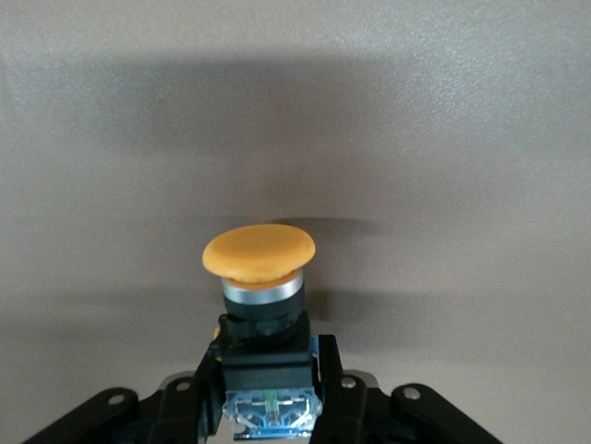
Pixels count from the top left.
Query: Find the depth of the spot at pixel (514, 267).
[1] 66.5 cm
[2] 40.5 cm
[3] 24.6 cm
[4] 15.0 cm
Result: [4] 15.0 cm
Query: what depth is the spot at pixel (433, 415) at
[1] 6.3 cm
[2] 4.1 cm
[3] 2.7 cm
[4] 9.8 cm
Result: [4] 9.8 cm
Query: depth from camera for the spot at pixel (359, 254)
[1] 15.5 cm
[2] 33.1 cm
Result: [1] 15.5 cm
Query: In terms of distance from the camera, by what margin does the spot at pixel (543, 400) exceed the spot at pixel (568, 140)?
[1] 2.7 cm
[2] 1.8 cm
[3] 4.1 cm
[4] 1.2 cm
Result: [3] 4.1 cm
Query: The spot at pixel (435, 168) is less than 10 cm from camera, true?
[1] No
[2] Yes
Result: [1] No
Query: What's the camera depth reading for the spot at pixel (483, 19)?
[1] 12.0 cm
[2] 6.0 cm
Result: [1] 12.0 cm
Query: how far the spot at pixel (483, 19) from the spot at pixel (568, 140)
[1] 9.4 cm
[2] 3.1 cm
[3] 1.8 cm
[4] 5.4 cm
Result: [4] 5.4 cm
